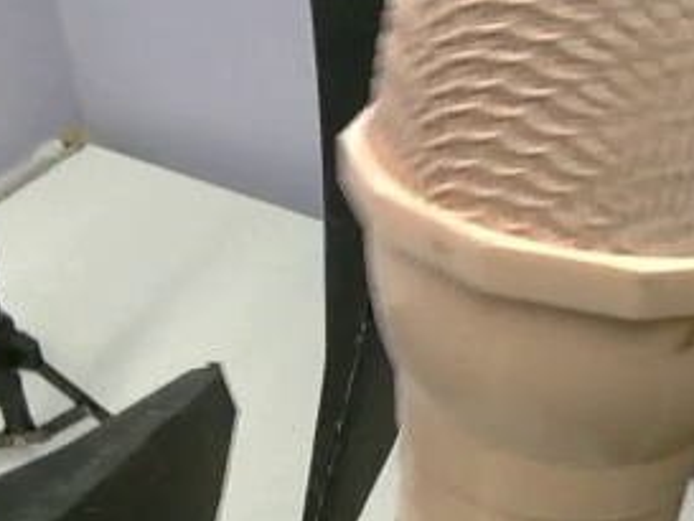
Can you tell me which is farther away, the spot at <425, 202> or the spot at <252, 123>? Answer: The spot at <252, 123>
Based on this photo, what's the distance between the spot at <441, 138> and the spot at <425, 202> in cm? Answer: 0.6 cm
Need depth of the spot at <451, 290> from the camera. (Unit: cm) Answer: 8.8 cm
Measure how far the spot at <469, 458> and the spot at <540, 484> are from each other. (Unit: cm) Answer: 0.8 cm
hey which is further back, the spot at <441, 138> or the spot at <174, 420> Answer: The spot at <174, 420>
